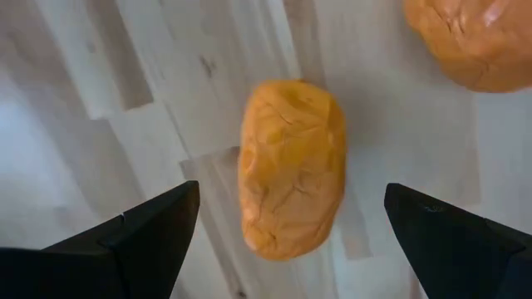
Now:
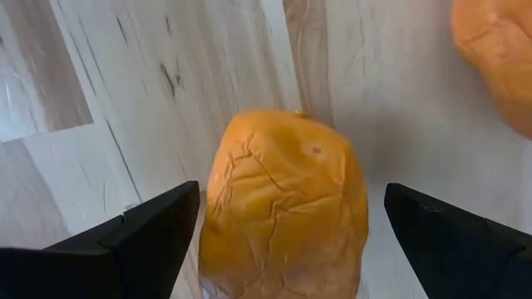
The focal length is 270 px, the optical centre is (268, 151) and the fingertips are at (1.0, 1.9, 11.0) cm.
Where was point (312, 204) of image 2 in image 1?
[308, 131]
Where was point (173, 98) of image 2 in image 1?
[210, 79]
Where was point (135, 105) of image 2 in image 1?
[184, 87]
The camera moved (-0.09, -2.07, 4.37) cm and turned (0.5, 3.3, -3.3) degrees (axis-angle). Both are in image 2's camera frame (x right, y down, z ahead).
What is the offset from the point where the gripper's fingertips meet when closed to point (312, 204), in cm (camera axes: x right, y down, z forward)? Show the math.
Same point in image 1: (308, 131)
Lens distortion: small
Corrected for the turn = (308, 131) rotated by (-0.5, -3.3, 3.3) degrees = (293, 135)
Shift in y = 135 − 204 = -69 px
Pixels from centre = 135 − 151 = -16 px
Depth = (focal length × move down − pixels from centre × move ahead) / shift = (270 × (-2.07) − (-16) × 4.37) / (-69) = (-558.9 − (-69.92)) / (-69) = -488.98 / (-69) = 7.1 cm
Right of the camera = (x − centre x) × depth / focal length = (312 − 268) × 7.1 / 270 = 1.2 cm
Down from the camera = (y − centre y) × depth / focal length = (204 − 151) × 7.1 / 270 = 1.4 cm
From the fingertips = (right, down, depth) − fingertips = (1.2, 1.4, 7.1) − (1.0, 1.9, 11.0) = (0.2, -0.5, -3.9) cm
Would the fingertips close on that exact spot? maybe
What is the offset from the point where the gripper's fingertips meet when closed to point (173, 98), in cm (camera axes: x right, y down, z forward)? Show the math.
Same point in image 1: (210, 79)
Lens distortion: small
Corrected for the turn = (210, 79) rotated by (-0.5, -3.3, 3.3) degrees = (198, 77)
Shift in x = 198 − 173 = 25 px
Pixels from centre = 198 − 268 = -70 px
Depth = (focal length × move right − pixels from centre × move ahead) / shift = (270 × (-0.09) − (-70) × 4.37) / 25 = (-24.3 − (-305.9)) / 25 = 281.6 / 25 = 11.3 cm
Right of the camera = (x − centre x) × depth / focal length = (173 − 268) × 11.3 / 270 = -4.0 cm
Down from the camera = (y − centre y) × depth / focal length = (98 − 151) × 11.3 / 270 = -2.2 cm
From the fingertips = (right, down, depth) − fingertips = (-4.0, -2.2, 11.3) − (1.0, 1.9, 11.0) = (-5.0, -4.1, 0.3) cm
Would the fingertips close on that exact spot? no
